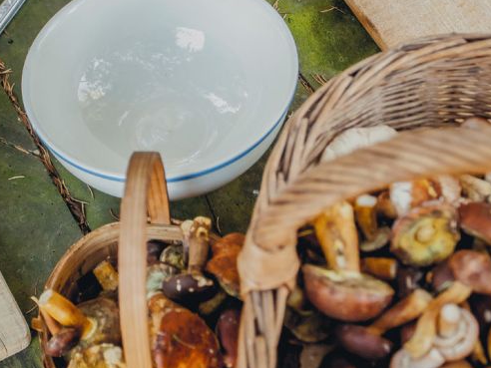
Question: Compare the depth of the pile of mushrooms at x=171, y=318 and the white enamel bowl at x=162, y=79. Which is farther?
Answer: the white enamel bowl

